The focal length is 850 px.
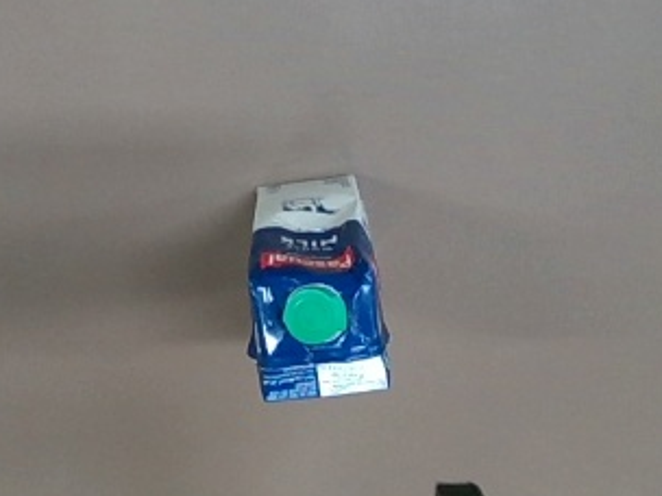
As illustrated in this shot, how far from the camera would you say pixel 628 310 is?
2.257 feet

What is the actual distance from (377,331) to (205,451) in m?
0.296

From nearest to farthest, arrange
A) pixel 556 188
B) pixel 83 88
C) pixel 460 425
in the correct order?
pixel 83 88 < pixel 556 188 < pixel 460 425

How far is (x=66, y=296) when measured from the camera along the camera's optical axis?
659 millimetres

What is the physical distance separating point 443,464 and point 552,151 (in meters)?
0.271

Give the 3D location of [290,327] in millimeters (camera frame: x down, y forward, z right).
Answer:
(42, 458, -23)

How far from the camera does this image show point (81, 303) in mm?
661

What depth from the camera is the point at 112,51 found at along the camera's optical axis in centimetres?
60.7

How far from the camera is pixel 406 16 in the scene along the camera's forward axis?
2.013 feet

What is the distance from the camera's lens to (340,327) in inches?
17.97

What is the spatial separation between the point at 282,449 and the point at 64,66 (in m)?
0.355

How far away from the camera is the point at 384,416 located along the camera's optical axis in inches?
27.69

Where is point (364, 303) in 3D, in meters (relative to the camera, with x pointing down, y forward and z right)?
(0.029, 0.464, 0.017)

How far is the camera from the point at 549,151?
0.648 meters

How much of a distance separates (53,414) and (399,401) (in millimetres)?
284

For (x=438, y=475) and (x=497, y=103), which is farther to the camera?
(x=438, y=475)

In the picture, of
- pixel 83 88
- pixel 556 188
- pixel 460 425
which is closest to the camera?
pixel 83 88

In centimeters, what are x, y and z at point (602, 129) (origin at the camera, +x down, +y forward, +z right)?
(-8.9, 64.6, 20.0)

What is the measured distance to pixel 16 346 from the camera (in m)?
0.669

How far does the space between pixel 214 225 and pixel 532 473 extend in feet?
1.093

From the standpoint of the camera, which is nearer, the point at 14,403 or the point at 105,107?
the point at 105,107

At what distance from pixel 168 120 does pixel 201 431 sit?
259mm

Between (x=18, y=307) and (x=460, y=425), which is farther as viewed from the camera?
(x=460, y=425)
